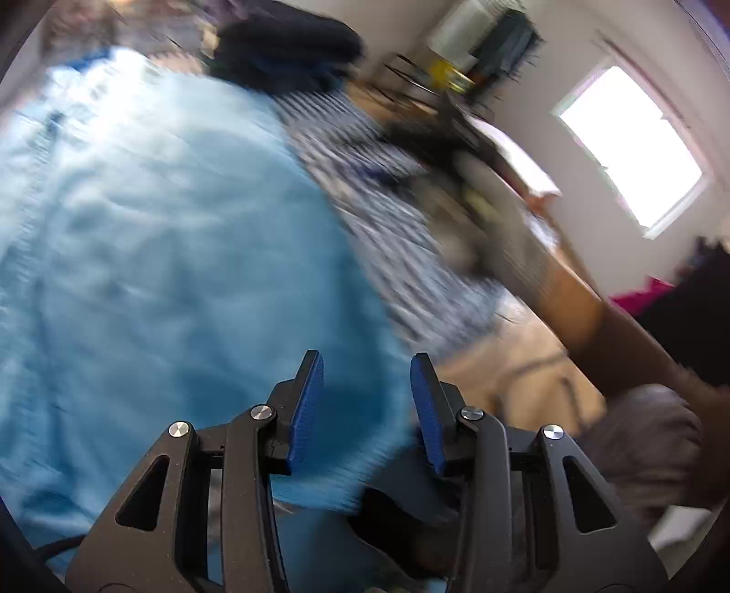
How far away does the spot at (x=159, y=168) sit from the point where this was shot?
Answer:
About 9.0 in.
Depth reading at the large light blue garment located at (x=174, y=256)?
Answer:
About 7.8 in.
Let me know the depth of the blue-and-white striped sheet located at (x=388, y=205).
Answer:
About 15.2 in.
